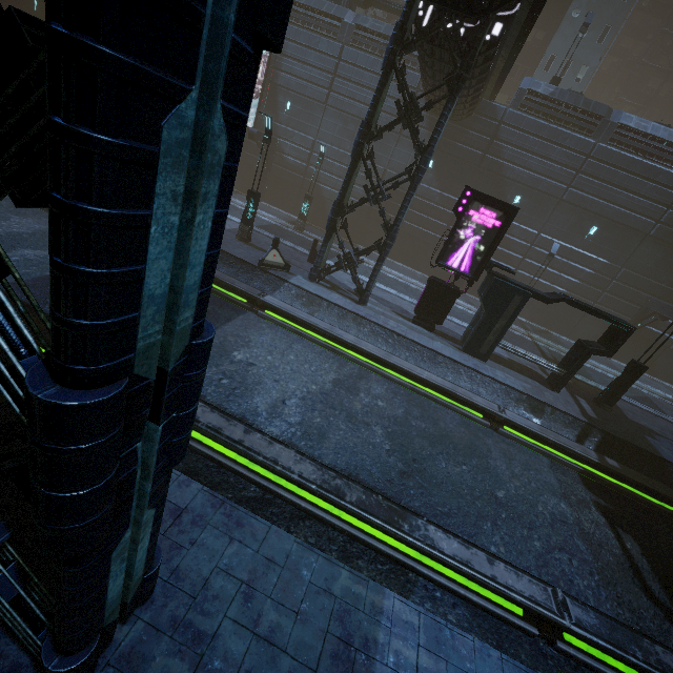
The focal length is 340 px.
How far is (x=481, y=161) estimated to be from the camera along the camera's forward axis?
936 inches

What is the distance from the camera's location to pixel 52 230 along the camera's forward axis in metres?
1.29

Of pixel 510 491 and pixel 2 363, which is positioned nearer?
pixel 2 363

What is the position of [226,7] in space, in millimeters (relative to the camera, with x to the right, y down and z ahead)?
(-439, -1313, 1345)

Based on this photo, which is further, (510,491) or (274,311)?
(274,311)

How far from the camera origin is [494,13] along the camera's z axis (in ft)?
32.5

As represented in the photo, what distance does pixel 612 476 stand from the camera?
11906mm

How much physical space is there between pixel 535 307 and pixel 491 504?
21378 millimetres

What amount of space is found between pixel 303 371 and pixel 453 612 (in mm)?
7088

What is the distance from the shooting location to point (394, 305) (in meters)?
17.2

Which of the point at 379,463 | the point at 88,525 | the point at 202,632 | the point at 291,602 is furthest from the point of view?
the point at 379,463

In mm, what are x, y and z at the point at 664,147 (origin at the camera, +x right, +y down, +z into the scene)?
(20397, -11753, 20953)

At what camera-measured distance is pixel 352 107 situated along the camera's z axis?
2441cm

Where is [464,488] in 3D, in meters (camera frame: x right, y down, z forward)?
(3.46, 4.12, 9.12)

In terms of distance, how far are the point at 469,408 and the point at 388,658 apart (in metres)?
9.34

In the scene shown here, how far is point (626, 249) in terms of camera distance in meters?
23.1

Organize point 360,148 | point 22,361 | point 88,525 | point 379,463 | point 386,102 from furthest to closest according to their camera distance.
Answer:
point 386,102, point 360,148, point 379,463, point 88,525, point 22,361

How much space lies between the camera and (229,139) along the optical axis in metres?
1.70

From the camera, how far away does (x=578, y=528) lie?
9.41 m

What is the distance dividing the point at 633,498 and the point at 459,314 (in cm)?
1136

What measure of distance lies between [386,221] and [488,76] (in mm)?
10802

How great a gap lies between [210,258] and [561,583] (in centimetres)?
1010

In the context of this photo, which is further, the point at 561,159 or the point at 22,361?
the point at 561,159
